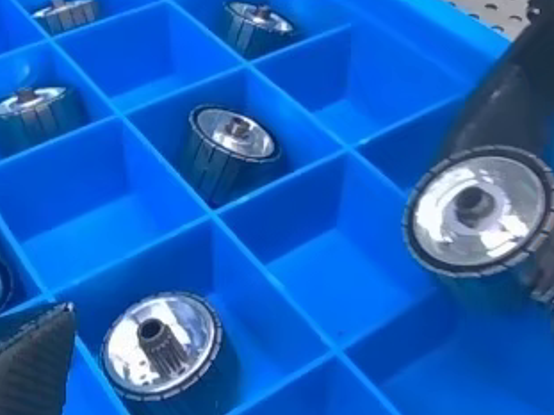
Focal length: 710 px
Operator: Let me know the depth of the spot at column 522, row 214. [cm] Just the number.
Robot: 17.2
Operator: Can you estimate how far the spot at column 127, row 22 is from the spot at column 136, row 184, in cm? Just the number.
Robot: 7.7
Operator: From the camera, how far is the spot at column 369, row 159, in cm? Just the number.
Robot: 24.3
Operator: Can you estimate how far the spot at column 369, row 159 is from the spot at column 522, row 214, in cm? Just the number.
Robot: 7.8
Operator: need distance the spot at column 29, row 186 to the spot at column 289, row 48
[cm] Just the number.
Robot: 10.9
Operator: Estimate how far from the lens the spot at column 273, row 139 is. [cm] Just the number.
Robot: 26.0
